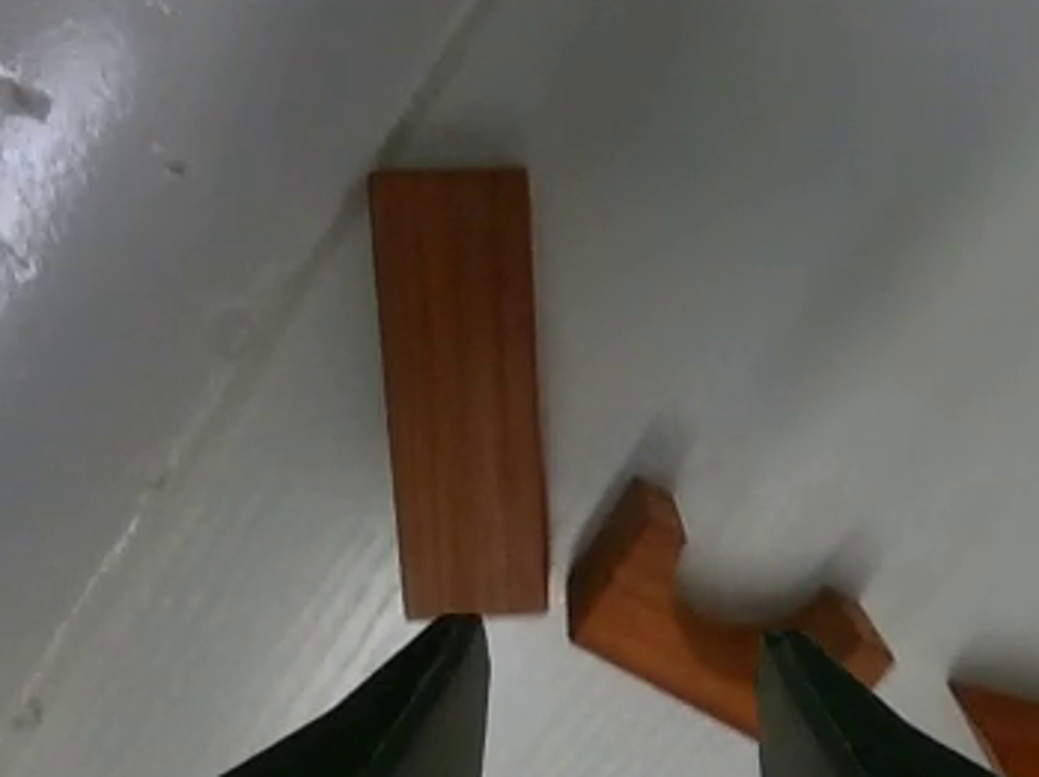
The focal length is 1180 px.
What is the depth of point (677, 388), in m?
0.240
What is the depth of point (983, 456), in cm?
24.9
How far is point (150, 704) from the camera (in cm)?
25.4
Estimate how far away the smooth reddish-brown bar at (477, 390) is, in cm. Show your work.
Real size: about 2.9 cm
Edges: (386, 395), (538, 387)
Size in the image = sqrt((538 - 386)^2 + (395 - 387)^2) = 152 px
Depth = focal length * real size / size in the image = 1180 * 2.9 / 152 = 22.5 cm
